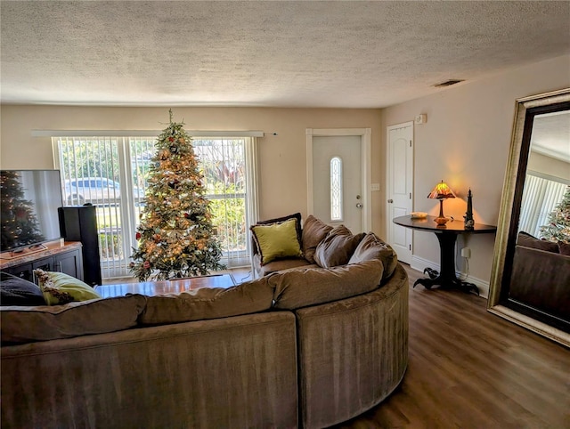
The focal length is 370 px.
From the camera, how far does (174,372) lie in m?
1.71

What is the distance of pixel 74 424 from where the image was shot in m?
1.63

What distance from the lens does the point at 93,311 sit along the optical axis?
166 centimetres

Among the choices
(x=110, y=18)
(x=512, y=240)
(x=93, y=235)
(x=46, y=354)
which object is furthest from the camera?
(x=93, y=235)

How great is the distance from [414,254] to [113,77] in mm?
4331

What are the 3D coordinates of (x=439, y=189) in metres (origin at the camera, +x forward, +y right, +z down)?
(4.31, 1.81, -0.30)

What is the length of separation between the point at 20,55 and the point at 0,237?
5.86 feet

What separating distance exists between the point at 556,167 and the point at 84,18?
3749 millimetres

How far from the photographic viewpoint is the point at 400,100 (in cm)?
513

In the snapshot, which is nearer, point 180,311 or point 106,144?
point 180,311

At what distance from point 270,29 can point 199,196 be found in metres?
2.56

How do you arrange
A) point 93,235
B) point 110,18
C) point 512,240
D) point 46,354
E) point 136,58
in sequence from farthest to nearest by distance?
point 93,235 > point 512,240 > point 136,58 > point 110,18 > point 46,354

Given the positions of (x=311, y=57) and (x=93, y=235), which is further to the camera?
(x=93, y=235)

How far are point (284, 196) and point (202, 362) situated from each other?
4039mm

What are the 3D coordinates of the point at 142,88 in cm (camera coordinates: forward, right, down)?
(397, -154, -136)

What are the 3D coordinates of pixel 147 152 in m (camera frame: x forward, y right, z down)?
(5.14, -1.92, -0.86)

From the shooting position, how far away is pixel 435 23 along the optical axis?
2.37 metres

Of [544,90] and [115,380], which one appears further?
[544,90]

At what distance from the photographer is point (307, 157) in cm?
565

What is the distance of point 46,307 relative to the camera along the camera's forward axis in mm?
1696

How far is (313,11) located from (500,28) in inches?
53.3

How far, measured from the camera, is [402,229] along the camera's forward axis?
18.2 feet

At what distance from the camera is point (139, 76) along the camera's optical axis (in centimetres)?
348
